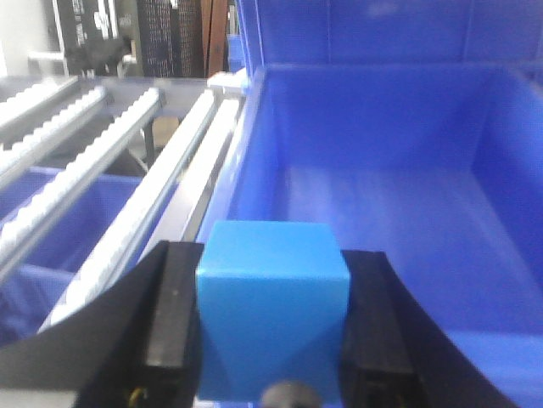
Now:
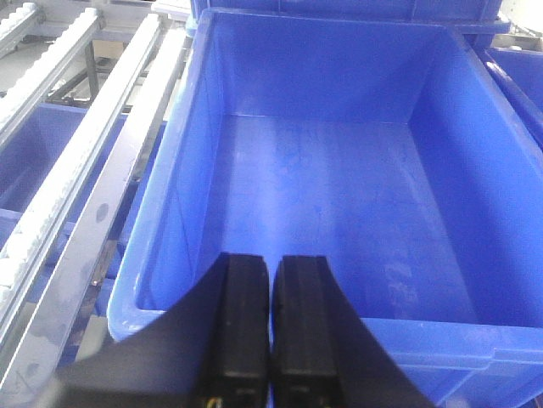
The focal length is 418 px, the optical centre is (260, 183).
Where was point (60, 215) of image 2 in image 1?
[118, 266]
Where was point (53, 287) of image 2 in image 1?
hidden
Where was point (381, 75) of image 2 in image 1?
[437, 119]
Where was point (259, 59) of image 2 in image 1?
[311, 111]
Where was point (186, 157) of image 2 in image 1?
[244, 190]
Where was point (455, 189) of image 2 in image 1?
[536, 227]
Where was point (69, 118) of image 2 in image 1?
[126, 188]
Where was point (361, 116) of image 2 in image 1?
[420, 163]
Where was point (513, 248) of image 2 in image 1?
out of view
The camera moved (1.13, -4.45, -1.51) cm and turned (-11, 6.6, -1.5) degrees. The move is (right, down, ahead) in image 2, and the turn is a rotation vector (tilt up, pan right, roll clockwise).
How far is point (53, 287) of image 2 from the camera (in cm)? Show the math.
Same point in image 1: hidden, so can't triangulate
Depth ~ 42.2 cm
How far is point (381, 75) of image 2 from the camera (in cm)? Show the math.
Same point in image 1: (437, 119)
Lens distortion: small
Corrected for the turn = (437, 119) rotated by (11, -6.6, 1.5) degrees = (392, 42)
Parallax in y = 42 - 75 = -33 px
Pixels from centre = 42 - 183 = -141 px
Depth = (focal length * move down - pixels from centre * move ahead) / parallax = (418 * (-4.45) - (-141) * (-1.51)) / (-33) = (-1860.1 - 212.91) / (-33) = -2073.01 / (-33) = 62.8 cm
